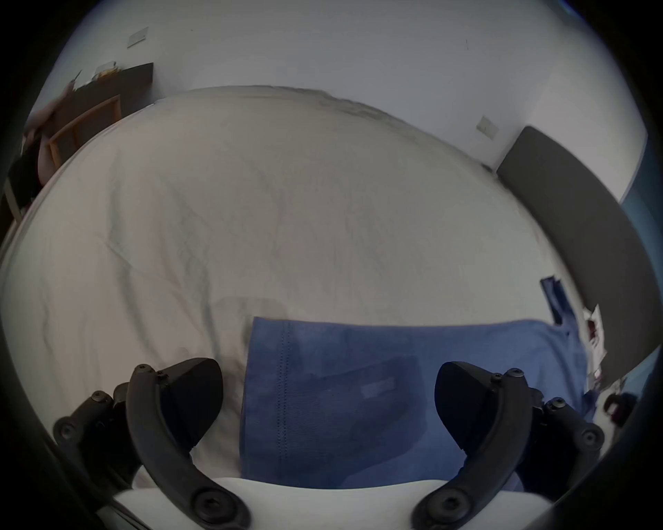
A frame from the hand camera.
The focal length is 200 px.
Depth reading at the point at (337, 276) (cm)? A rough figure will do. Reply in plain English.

The camera's distance to the point at (337, 276) comes out to 12 centimetres.

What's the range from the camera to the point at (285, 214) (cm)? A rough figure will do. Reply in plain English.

The point at (285, 214) has a depth from the camera of 14 centimetres.

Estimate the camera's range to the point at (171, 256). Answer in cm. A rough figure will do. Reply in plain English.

In camera coordinates, the point at (171, 256) has a depth of 10 centimetres.

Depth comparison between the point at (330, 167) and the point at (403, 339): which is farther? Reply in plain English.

Comparing the point at (403, 339) and the point at (330, 167), the more distant object is the point at (330, 167).

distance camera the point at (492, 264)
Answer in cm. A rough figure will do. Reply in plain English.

Along the camera's viewing axis, the point at (492, 264) is 20 centimetres out.

